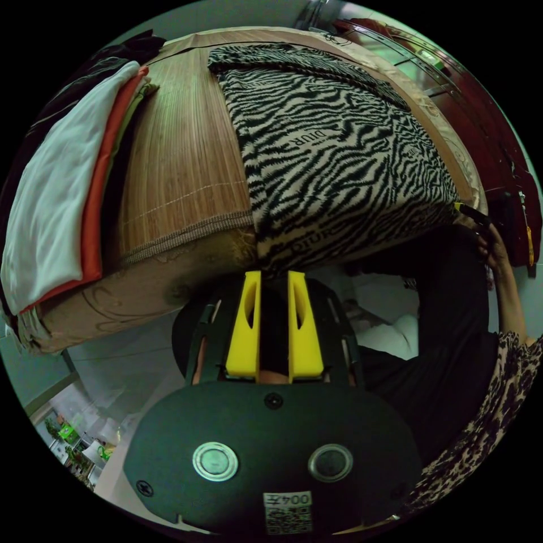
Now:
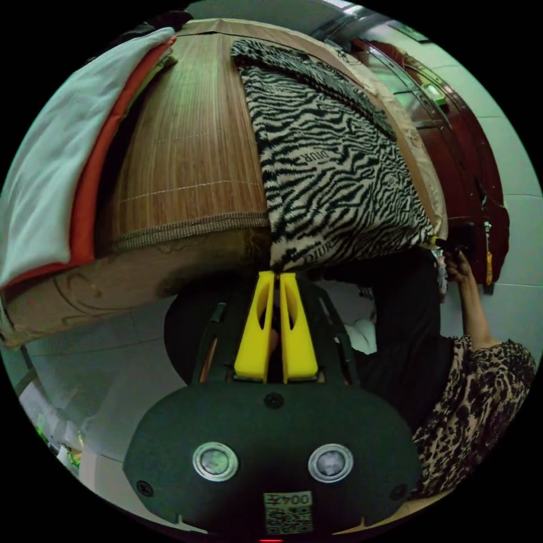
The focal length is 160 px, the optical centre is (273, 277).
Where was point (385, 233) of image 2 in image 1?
[415, 212]
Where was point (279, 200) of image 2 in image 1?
[263, 195]
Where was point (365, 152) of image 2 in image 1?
[373, 124]
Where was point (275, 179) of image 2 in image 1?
[258, 173]
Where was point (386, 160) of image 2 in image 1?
[402, 131]
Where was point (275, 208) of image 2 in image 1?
[258, 206]
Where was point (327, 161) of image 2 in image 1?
[324, 140]
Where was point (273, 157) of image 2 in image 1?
[256, 150]
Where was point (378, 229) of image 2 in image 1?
[405, 208]
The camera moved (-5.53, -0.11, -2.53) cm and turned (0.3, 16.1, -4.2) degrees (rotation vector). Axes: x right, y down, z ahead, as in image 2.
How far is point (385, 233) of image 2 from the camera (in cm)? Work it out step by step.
Match in image 1: (415, 212)
Lens distortion: too large to triangulate
Depth by eye ≈ 33.0 cm
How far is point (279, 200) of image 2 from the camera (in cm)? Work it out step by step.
Match in image 1: (263, 195)
Lens distortion: too large to triangulate
Depth by eye ≈ 18.3 cm
